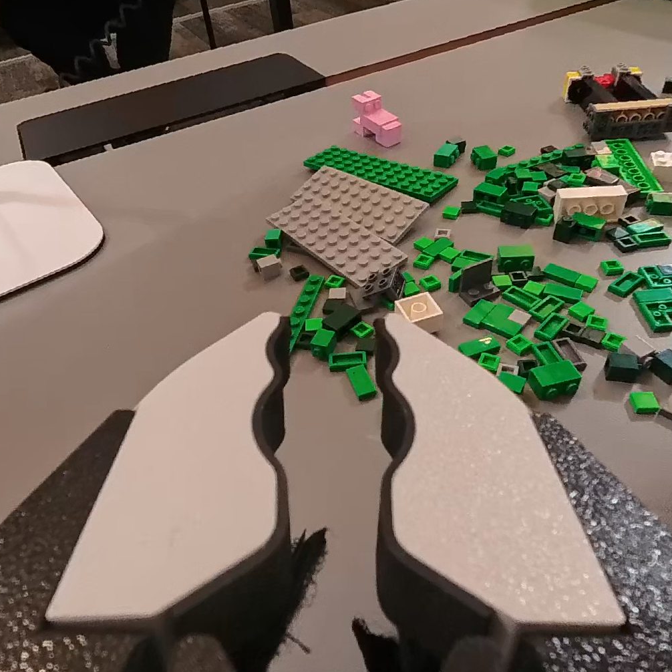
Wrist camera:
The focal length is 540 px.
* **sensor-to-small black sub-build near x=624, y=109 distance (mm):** 337
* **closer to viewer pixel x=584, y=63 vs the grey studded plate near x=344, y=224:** grey studded plate near x=344, y=224
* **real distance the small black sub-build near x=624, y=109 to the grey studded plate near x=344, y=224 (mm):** 194
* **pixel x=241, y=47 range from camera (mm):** 574
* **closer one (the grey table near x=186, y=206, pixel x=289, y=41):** grey table near x=186, y=206
